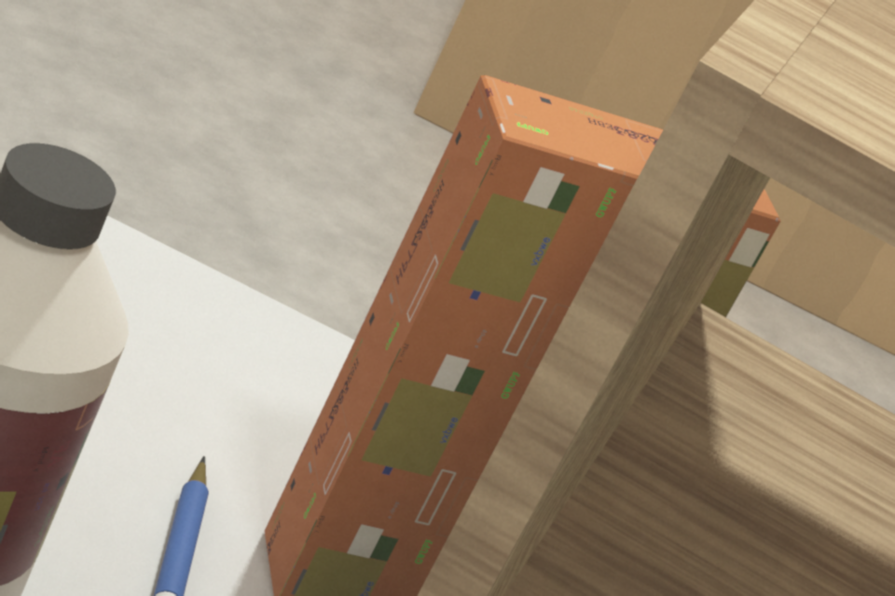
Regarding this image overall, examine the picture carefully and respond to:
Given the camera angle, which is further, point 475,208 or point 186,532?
point 186,532

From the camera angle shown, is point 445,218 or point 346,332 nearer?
point 445,218

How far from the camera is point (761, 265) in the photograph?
2.78m

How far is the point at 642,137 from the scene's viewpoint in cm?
66.3

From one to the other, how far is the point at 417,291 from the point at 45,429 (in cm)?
11.6

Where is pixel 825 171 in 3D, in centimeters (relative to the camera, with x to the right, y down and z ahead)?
(6.1, -2.0, 37.0)

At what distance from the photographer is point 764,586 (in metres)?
0.53

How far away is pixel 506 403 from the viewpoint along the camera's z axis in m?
0.68

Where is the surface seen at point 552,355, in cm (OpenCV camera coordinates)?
(1.8, 1.0, 39.8)

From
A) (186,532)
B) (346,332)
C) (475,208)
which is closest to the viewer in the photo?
(475,208)

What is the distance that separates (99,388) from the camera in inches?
24.28

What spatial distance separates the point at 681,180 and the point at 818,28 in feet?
0.16

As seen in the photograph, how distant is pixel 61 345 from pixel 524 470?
22.3cm

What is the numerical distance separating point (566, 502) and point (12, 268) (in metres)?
0.17

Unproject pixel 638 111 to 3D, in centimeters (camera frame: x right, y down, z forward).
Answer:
(22.8, -22.4, 273.4)

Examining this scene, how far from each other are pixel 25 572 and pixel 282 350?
0.654ft

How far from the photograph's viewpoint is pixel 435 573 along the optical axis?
1.386 feet

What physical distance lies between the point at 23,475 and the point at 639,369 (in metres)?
0.20

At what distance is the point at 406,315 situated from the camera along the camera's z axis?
661 millimetres

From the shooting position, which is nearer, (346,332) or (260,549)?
(260,549)

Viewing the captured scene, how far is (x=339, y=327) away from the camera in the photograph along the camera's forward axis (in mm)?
2319

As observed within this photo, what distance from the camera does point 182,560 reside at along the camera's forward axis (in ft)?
2.28

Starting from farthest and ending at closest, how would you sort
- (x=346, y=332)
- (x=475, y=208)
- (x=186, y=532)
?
(x=346, y=332)
(x=186, y=532)
(x=475, y=208)
